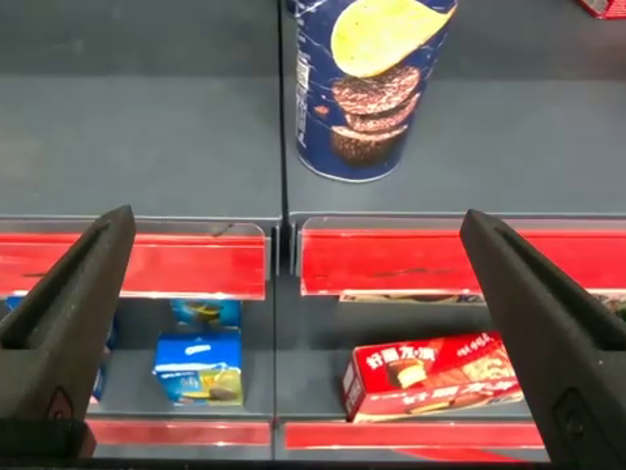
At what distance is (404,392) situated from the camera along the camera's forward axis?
19.69 inches

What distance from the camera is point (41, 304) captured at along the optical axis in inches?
3.23

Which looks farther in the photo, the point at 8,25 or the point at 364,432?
the point at 364,432

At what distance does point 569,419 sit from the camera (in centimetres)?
8.4

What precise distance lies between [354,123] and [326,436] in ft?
1.569

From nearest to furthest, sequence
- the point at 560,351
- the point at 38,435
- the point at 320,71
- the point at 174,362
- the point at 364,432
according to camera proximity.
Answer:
1. the point at 38,435
2. the point at 560,351
3. the point at 320,71
4. the point at 174,362
5. the point at 364,432

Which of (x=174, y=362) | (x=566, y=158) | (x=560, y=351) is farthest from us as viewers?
(x=174, y=362)

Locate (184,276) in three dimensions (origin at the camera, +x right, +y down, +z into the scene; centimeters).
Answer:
(-7.6, 2.4, 24.3)

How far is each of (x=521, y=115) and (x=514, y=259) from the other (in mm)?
253

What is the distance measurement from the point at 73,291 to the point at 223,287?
6.50 inches

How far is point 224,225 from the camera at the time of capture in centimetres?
24.3

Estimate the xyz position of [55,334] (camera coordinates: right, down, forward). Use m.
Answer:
(-0.049, 0.019, 0.075)

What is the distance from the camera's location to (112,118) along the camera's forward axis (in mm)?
284

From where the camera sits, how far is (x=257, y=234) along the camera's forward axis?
9.61 inches

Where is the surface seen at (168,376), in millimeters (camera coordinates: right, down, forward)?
(-164, 162, 467)

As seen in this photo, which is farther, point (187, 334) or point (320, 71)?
point (187, 334)

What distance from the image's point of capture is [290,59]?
34.2 cm

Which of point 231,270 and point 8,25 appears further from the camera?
point 8,25

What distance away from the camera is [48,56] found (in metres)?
0.324

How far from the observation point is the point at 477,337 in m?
0.544

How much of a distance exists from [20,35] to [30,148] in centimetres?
15.9

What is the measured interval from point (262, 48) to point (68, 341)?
12.70 inches

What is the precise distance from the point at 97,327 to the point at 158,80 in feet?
0.883
